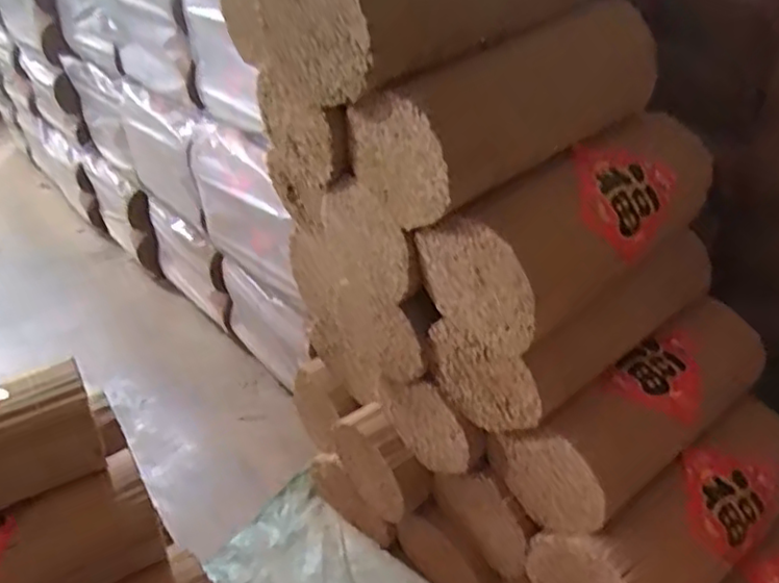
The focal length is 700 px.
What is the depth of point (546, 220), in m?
0.61
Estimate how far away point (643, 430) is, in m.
0.72
